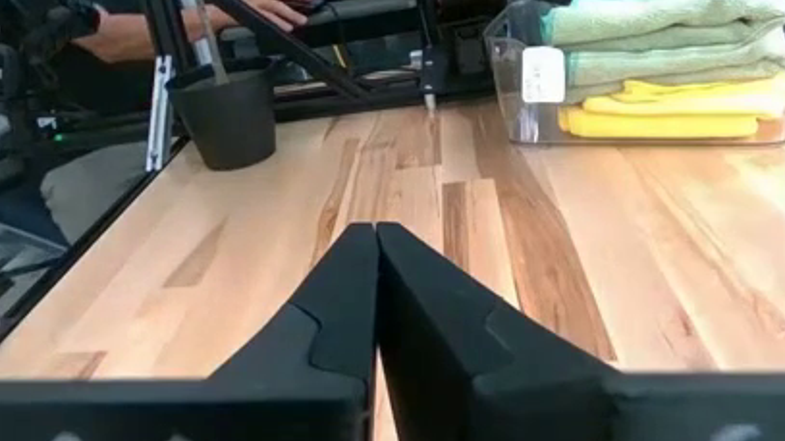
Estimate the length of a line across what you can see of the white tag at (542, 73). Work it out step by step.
Real size ~ 4.8 cm
Opposite edges: (542, 47), (542, 101)
Size in pixels = 101 - 47 = 54 px
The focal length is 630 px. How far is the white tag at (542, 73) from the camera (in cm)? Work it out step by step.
Distance from the camera = focal length * real size / size in pixels = 630 * 4.8 / 54 = 56.0 cm
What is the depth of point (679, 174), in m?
0.496
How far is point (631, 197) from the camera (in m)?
0.478
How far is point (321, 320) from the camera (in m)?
0.070
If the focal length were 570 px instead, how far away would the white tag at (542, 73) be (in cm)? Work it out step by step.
Distance from the camera = focal length * real size / size in pixels = 570 * 4.8 / 54 = 50.7 cm
